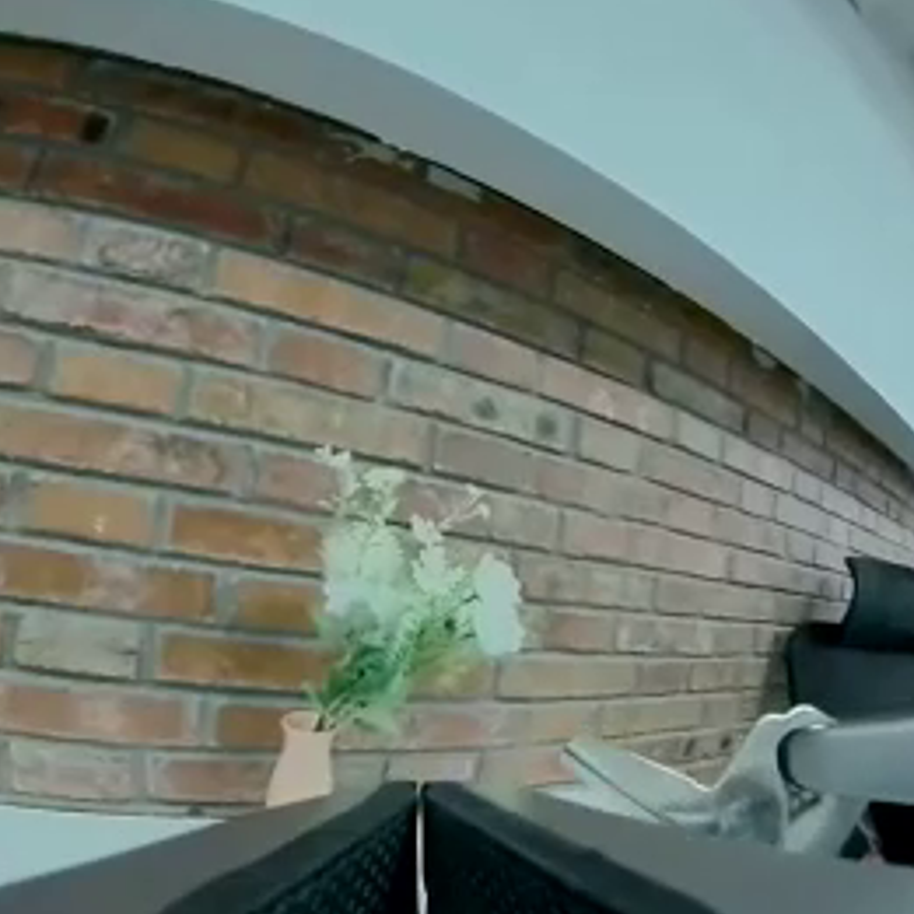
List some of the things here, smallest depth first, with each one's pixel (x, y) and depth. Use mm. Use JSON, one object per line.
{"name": "white flower bouquet", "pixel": [400, 614], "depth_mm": 371}
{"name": "pink vase", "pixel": [302, 772], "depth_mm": 403}

